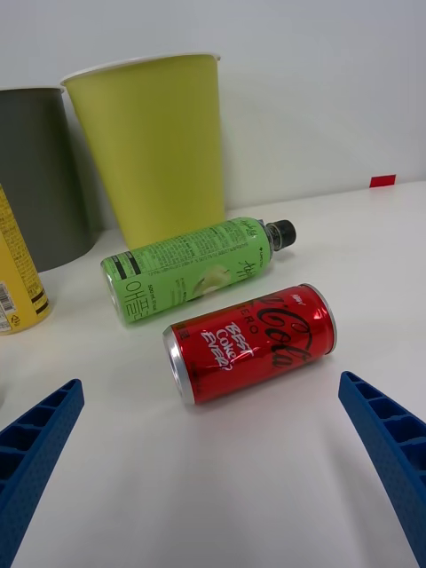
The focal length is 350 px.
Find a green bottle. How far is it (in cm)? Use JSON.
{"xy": [141, 282], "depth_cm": 30.3}
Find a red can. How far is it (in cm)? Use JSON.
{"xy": [206, 358], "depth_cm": 20.4}
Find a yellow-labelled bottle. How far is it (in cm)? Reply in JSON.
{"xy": [22, 298], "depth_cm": 34.1}
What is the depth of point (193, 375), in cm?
20.1
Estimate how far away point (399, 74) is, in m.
0.55
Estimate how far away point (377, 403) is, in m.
0.12
